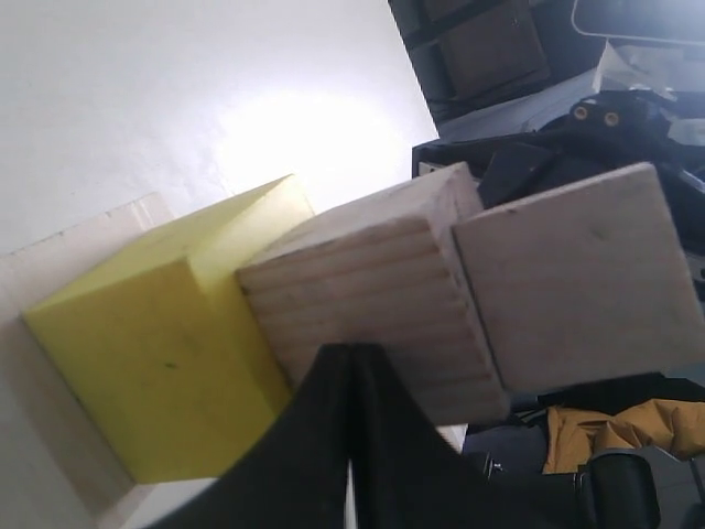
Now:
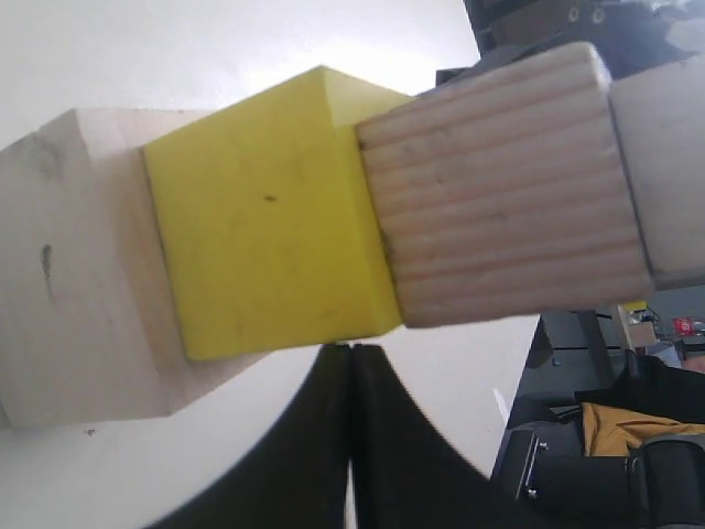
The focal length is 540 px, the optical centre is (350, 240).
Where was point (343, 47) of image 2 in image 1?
[277, 99]
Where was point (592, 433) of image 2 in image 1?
[557, 431]
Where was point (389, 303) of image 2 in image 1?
hidden
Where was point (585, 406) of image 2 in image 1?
[549, 408]
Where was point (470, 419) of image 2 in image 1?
hidden
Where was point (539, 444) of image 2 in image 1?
[493, 465]
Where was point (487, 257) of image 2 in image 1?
hidden
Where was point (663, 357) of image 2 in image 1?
hidden
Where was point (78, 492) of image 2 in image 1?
out of view
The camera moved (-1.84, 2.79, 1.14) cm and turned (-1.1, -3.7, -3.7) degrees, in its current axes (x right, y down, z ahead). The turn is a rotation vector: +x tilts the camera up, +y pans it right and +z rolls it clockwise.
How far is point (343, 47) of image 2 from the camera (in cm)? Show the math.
Same point in image 1: (277, 99)
Lens distortion: small
Corrected for the turn = (277, 99) rotated by (1.1, 3.7, 3.7) degrees = (321, 85)
Parallax in y = 85 - 47 = 38 px
Pixels from centre = 85 - 240 = -155 px
Depth = (focal length × move down - pixels from centre × move ahead) / parallax = (540 × 2.79 - (-155) × 1.14) / 38 = (1506.6 - (-176.7)) / 38 = 1683.3 / 38 = 44.3 cm
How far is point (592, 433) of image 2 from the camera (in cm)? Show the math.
Same point in image 1: (557, 431)
Lens distortion: small
Corrected for the turn = (557, 431) rotated by (1.1, 3.7, 3.7) degrees = (584, 439)
Parallax in x = 584 - 592 = -8 px, too small to triangulate
Depth ≈ 133.1 cm
